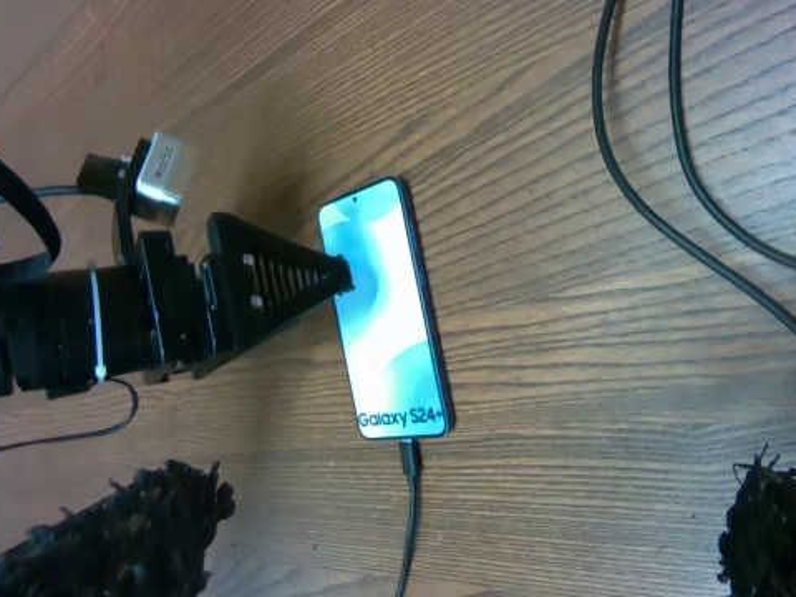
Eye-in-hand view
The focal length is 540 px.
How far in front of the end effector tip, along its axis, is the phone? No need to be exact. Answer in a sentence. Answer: I'd say 23cm.
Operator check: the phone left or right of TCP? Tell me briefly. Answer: Left.
